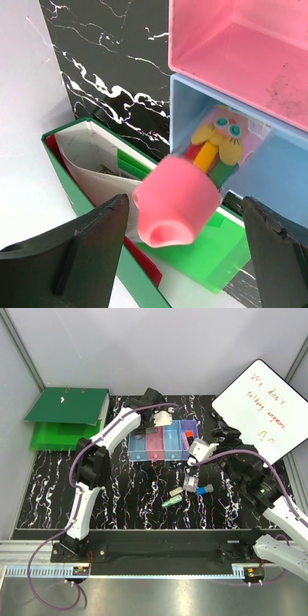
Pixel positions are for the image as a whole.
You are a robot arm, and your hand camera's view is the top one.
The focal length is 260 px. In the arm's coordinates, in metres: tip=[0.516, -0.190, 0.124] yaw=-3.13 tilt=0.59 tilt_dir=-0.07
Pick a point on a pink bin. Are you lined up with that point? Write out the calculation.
Pink bin: pixel (295, 60)
Going straight down, the gripper lands at: (186, 196)
Offset right in the picture ≈ 0.019 m
Offset up in the picture ≈ 0.052 m
Picture right, in the arm's axes = (cos(yaw), sin(yaw)) = (cos(-3.13), sin(-3.13)) = (-1.000, -0.012)
Picture up, in the arm's axes = (-sin(yaw), cos(yaw)) = (0.012, -1.000)
Move = offset right · picture right + offset up · picture up = 0.019 · (-1.000, -0.012) + 0.052 · (0.012, -1.000) = (-0.018, -0.052) m
Goal = tip + move = (0.516, -0.190) + (-0.018, -0.052) = (0.498, -0.242) m
Length of the move = √((-0.018)² + (-0.052)²) = 0.055 m
Lined up (within 0.02 m)? 0.055 ≥ 0.02, so no
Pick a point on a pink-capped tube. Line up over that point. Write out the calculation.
Pink-capped tube: pixel (175, 209)
Going straight down, the gripper lands at: (186, 196)
Offset right in the picture ≈ 0.007 m (measured in the arm's xy plane; from this camera angle, the point appears left of the landing spot)
Offset up in the picture ≈ 0.016 m (measured in the arm's xy plane; from this camera angle, the point appears below the landing spot)
Picture right, in the arm's axes = (cos(yaw), sin(yaw)) = (cos(-3.13), sin(-3.13)) = (-1.000, -0.012)
Picture up, in the arm's axes = (-sin(yaw), cos(yaw)) = (0.012, -1.000)
Move = offset right · picture right + offset up · picture up = 0.007 · (-1.000, -0.012) + 0.016 · (0.012, -1.000) = (-0.007, -0.016) m
Goal = tip + move = (0.516, -0.190) + (-0.007, -0.016) = (0.509, -0.206) m
Length of the move = √((-0.007)² + (-0.016)²) = 0.017 m
Lined up to begin with (within 0.02 m)? 0.017 < 0.02, so yes
